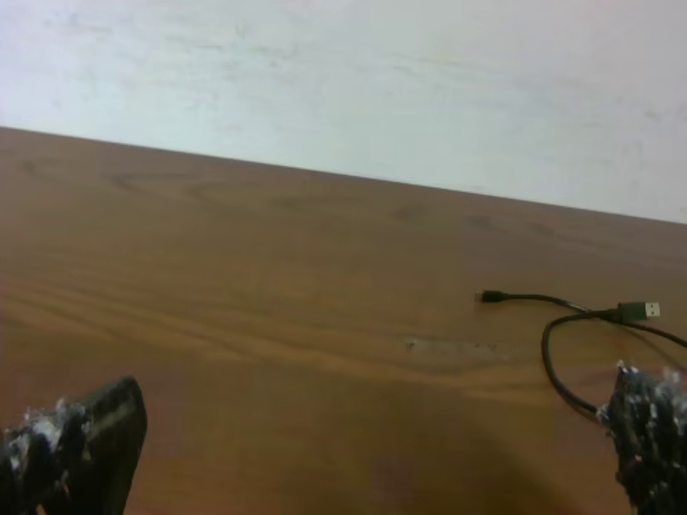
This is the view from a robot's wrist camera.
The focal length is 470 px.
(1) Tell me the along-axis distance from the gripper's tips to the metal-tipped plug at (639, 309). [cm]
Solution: 28.0 centimeters.
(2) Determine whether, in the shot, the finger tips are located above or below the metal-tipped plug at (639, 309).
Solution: Below.
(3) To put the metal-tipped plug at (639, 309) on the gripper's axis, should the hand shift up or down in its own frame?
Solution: Down.
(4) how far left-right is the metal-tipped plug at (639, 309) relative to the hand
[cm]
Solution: Right: 23.8 centimeters.
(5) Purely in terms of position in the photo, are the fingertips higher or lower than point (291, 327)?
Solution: Lower.
